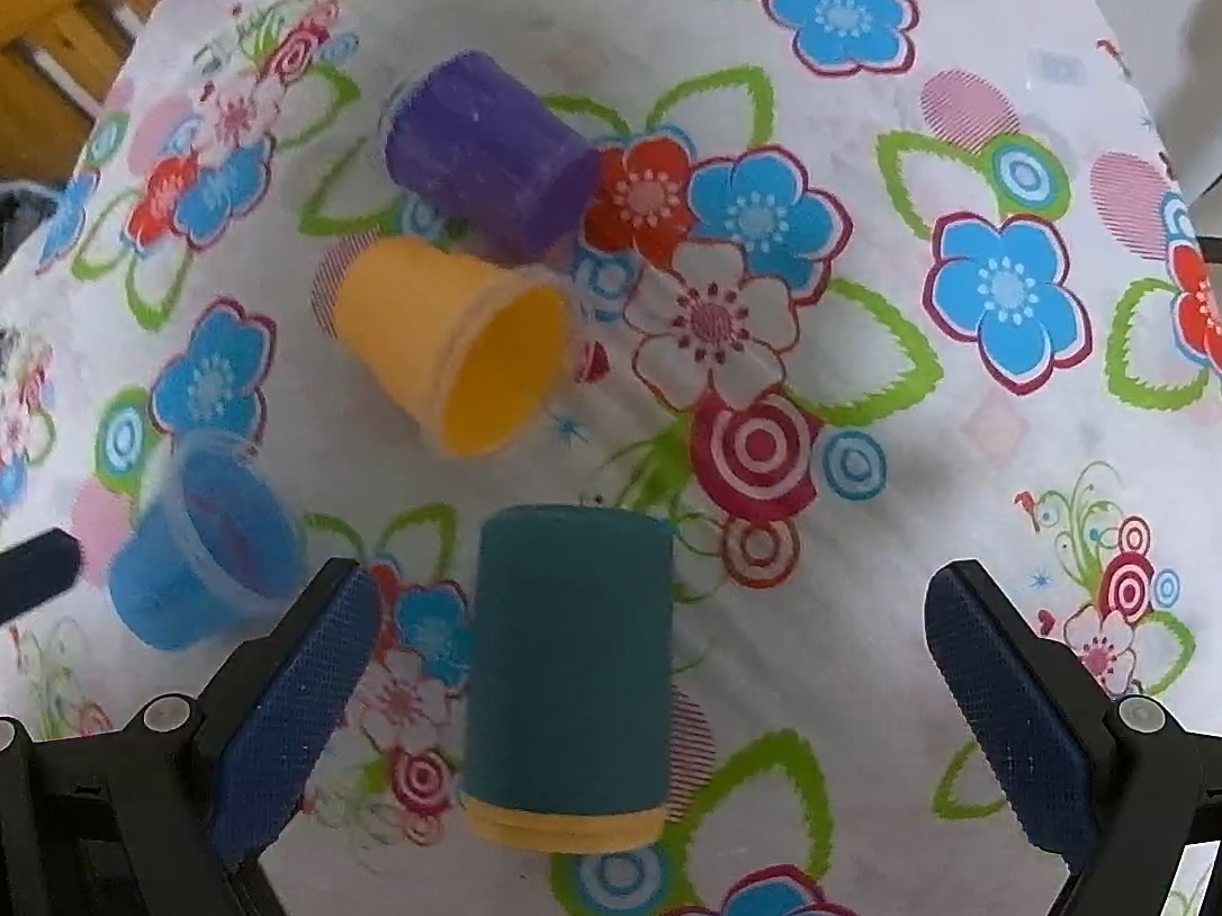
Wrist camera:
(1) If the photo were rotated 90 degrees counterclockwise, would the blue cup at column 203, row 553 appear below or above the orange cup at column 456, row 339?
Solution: below
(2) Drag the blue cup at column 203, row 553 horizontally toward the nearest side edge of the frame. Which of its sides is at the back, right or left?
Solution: right
